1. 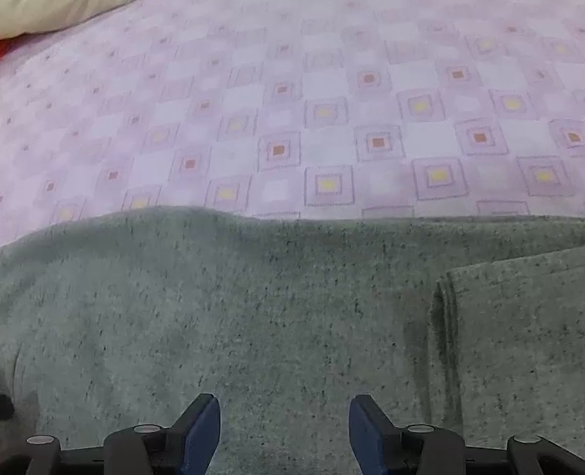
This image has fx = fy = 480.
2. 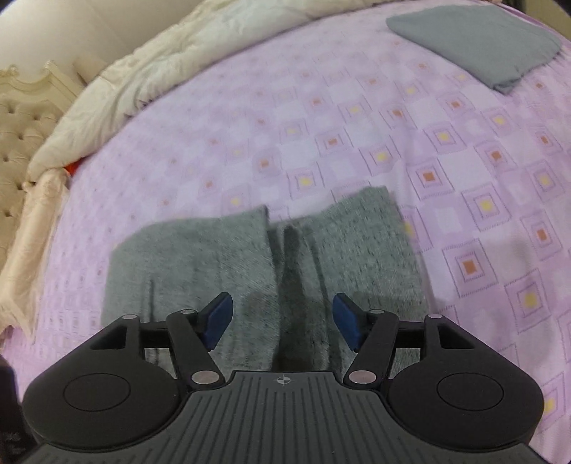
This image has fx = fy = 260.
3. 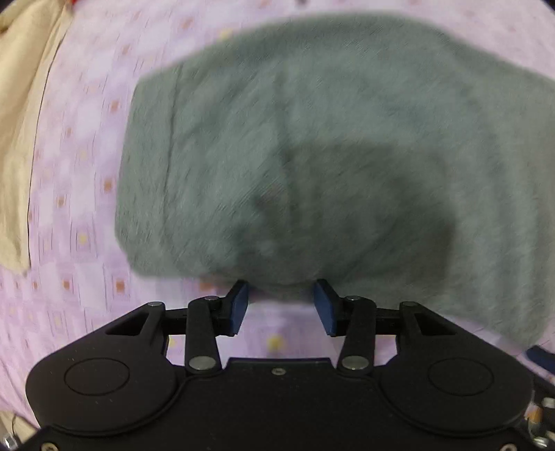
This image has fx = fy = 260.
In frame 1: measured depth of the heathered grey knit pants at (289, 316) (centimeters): 24.8
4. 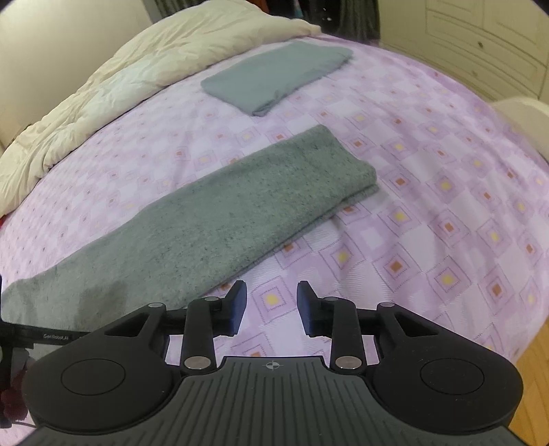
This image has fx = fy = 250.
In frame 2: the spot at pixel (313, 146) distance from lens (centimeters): 25.6
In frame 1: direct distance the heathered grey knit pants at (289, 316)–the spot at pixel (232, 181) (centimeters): 13.9
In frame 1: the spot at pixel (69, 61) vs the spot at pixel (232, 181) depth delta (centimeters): 22.0
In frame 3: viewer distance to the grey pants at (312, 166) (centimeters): 12.4
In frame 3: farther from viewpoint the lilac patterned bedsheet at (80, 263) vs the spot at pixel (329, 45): lilac patterned bedsheet at (80, 263)
